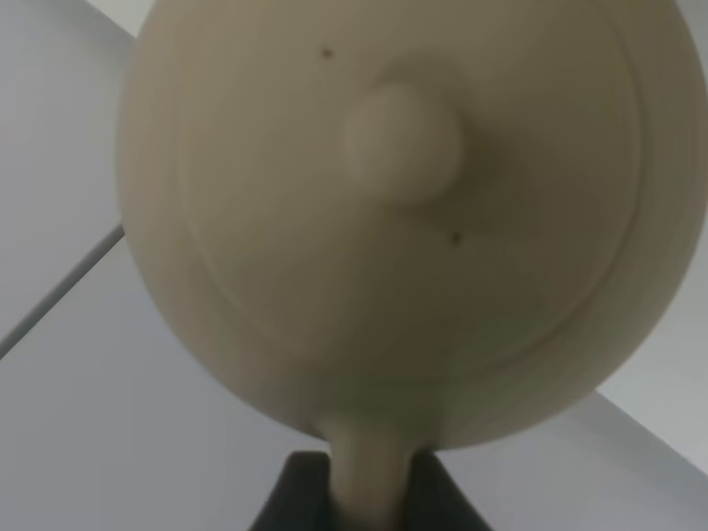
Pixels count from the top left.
The spot at (x=614, y=151) has a depth from the camera of 9.3 cm.
The depth of the spot at (x=352, y=127) is 8.8 cm.
The spot at (x=235, y=457) appears at a camera distance of 35.2 cm.
The image puts the spot at (x=480, y=30) at a depth of 8.8 cm.
